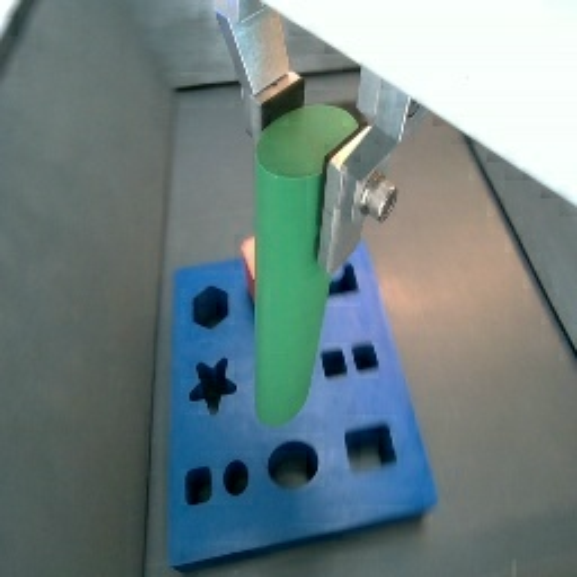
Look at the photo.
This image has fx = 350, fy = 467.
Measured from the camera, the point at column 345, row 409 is 13.2 in away.
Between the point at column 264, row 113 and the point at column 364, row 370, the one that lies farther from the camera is the point at column 364, row 370.
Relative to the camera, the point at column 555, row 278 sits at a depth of 17.4 in.
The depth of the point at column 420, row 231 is 19.6 in.
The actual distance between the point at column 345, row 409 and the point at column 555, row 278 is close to 12.6 in.
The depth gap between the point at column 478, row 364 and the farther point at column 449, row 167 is 5.8 in.
